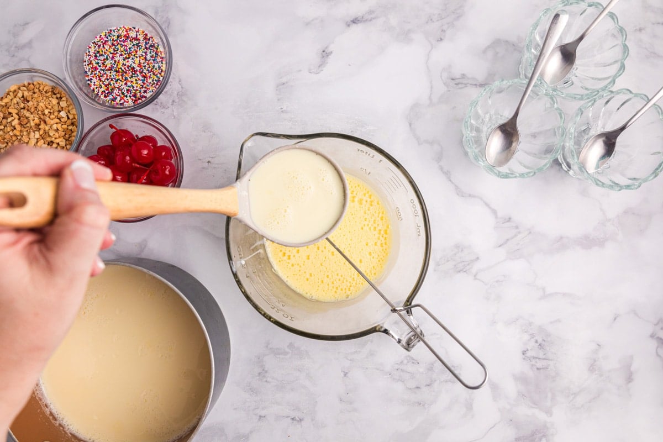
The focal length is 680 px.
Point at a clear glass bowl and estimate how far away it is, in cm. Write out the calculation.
Location: (96, 29)
Edge pixels: (69, 82), (151, 16)
Span in the image = √((151 - 69)² + (82 - 16)²) = 105 px
Physical span ≈ 8.9 cm
Distance = focal length × physical span / span in the image = 680 × 8.9 / 105 = 57.6 cm
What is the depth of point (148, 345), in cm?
53.6
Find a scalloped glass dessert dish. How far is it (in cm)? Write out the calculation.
Location: (529, 126)
Edge pixels: (467, 114), (562, 140)
Span in the image = √((562 - 467)² + (140 - 114)²) = 98 px
Physical span ≈ 8.6 cm
Distance = focal length × physical span / span in the image = 680 × 8.6 / 98 = 59.7 cm
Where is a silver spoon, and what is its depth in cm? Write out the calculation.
Location: (509, 129)
Edge pixels: (493, 166), (563, 10)
Span in the image = √((563 - 493)² + (166 - 10)²) = 171 px
Physical span ≈ 14.1 cm
Distance = focal length × physical span / span in the image = 680 × 14.1 / 171 = 56.1 cm
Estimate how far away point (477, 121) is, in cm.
59.5
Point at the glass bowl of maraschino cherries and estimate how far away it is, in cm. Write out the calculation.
Location: (135, 150)
Edge pixels: (87, 132), (182, 172)
Span in the image = √((182 - 87)² + (172 - 132)²) = 103 px
Physical span ≈ 8.4 cm
Distance = focal length × physical span / span in the image = 680 × 8.4 / 103 = 55.5 cm
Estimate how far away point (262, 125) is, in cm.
58.4
